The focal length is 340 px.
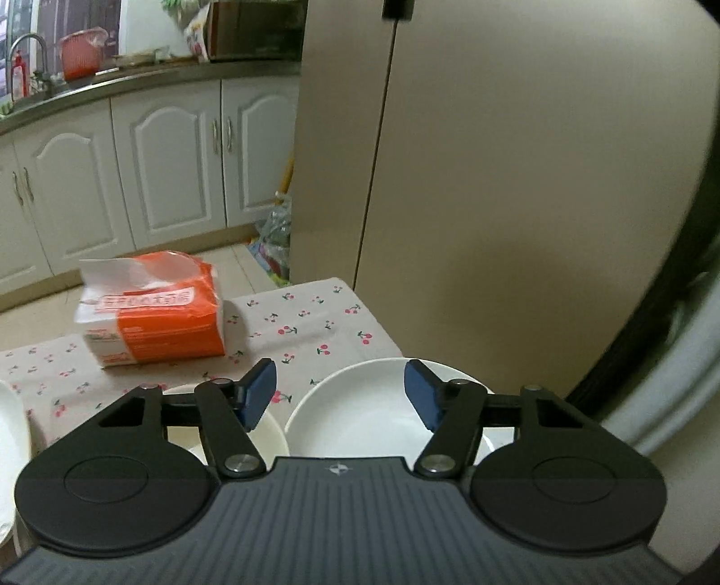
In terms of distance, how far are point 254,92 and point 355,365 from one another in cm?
108.6

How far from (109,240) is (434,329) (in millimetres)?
1118

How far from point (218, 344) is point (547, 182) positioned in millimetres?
350

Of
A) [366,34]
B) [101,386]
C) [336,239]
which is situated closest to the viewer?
[101,386]

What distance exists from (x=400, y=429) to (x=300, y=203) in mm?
792

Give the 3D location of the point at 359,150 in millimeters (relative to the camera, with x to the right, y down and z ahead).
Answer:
(23, -257, 606)

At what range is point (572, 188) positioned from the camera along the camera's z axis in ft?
0.907

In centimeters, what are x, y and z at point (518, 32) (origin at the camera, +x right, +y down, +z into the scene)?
(18.7, -27.7, 25.4)

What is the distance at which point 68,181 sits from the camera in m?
0.790

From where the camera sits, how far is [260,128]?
1.082 metres

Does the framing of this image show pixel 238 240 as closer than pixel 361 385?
No

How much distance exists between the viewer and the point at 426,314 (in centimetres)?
55.3

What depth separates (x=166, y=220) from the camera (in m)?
1.086

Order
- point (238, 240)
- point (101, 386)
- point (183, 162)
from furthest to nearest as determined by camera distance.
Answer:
point (238, 240) > point (183, 162) > point (101, 386)

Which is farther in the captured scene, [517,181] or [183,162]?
[183,162]

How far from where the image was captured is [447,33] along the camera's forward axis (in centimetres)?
34.0

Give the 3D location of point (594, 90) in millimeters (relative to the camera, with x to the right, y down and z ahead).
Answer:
(231, -183, 211)

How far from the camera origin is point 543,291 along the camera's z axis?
0.344 metres

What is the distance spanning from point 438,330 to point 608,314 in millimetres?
297

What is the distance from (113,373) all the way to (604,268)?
1.484 feet

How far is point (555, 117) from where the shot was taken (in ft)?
0.865

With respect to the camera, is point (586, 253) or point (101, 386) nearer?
point (101, 386)

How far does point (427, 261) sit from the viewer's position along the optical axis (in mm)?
522
